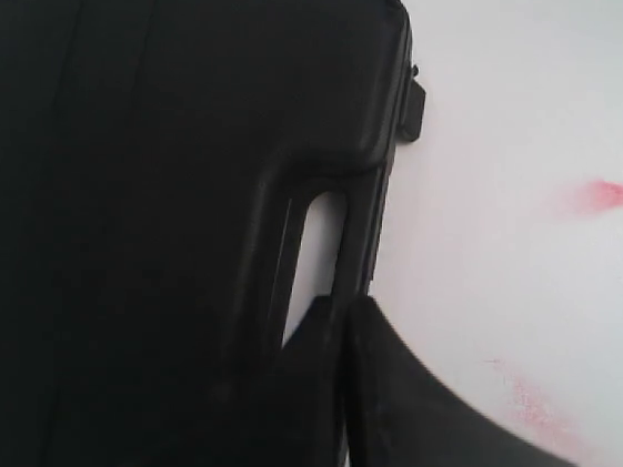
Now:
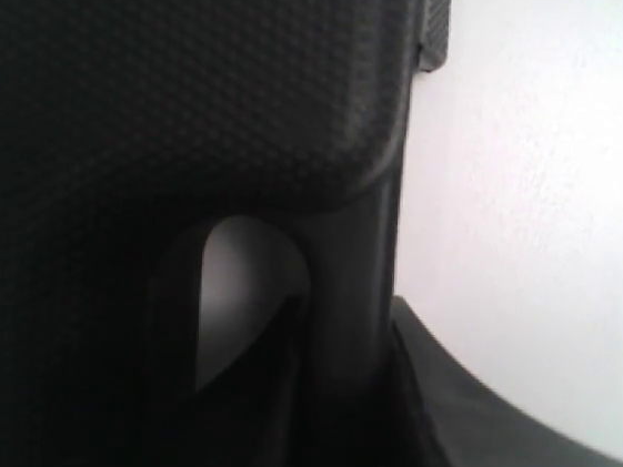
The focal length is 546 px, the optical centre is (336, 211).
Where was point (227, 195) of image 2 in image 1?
[319, 166]
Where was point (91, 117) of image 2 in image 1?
[279, 140]
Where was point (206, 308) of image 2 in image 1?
[306, 242]
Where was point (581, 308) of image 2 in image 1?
[480, 245]
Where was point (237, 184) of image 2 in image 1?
[323, 161]
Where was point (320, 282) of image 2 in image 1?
[351, 203]
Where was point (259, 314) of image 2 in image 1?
[330, 246]
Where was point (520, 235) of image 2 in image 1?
[451, 210]
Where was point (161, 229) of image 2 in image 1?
[297, 179]
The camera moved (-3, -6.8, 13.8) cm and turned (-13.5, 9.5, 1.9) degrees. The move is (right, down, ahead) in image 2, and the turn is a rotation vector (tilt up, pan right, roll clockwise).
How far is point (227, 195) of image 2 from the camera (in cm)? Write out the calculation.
Same point in image 1: (319, 166)
Lens distortion: small
With the camera's turn undone = (319, 166) rotated by (13.5, -9.5, -1.9) degrees = (220, 31)
Disparity in y = 31 − 195 = -164 px
Pixels from centre = 31 − 211 = -180 px
Depth = (focal length × move down − pixels from centre × move ahead) / disparity = (546 × (-6.8) − (-180) × 13.8) / (-164) = (-3712.8 − (-2484)) / (-164) = -1228.8 / (-164) = 7.5 cm
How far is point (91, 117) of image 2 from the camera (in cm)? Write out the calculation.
Same point in image 1: (279, 140)
Lens distortion: small
With the camera's turn undone = (279, 140) rotated by (13.5, -9.5, -1.9) degrees = (173, 1)
Disparity in y = 1 − 117 = -116 px
Pixels from centre = 1 − 211 = -210 px
Depth = (focal length × move down − pixels from centre × move ahead) / disparity = (546 × (-6.8) − (-210) × 13.8) / (-116) = (-3712.8 − (-2898)) / (-116) = -814.8 / (-116) = 7.0 cm
